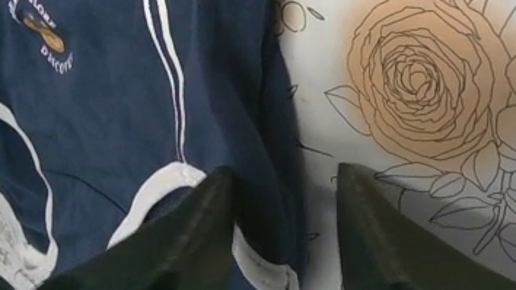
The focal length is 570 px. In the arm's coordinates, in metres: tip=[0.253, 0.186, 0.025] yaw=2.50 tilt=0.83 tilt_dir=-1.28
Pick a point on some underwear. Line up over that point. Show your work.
Underwear: pixel (96, 42)
Spot straight below the gripper: (317, 159)
Offset right in the picture ≈ -0.096 m
Offset up in the picture ≈ 0.015 m
Picture right, in the arm's axes = (cos(yaw), sin(yaw)) = (cos(2.50), sin(2.50)) = (-0.801, 0.598)
Picture up, in the arm's axes = (-sin(yaw), cos(yaw)) = (-0.598, -0.801)
Move = offset right * picture right + offset up * picture up = -0.096 * (-0.801, 0.598) + 0.015 * (-0.598, -0.801) = (0.068, -0.069) m
Target = tip + move = (0.253, 0.186) + (0.068, -0.069) = (0.321, 0.117) m
Distance to move = sqrt(0.068^2 + (-0.069)^2) = 0.097 m
Lined up before the move (within 0.02 m)? 0.097 >= 0.02, so no
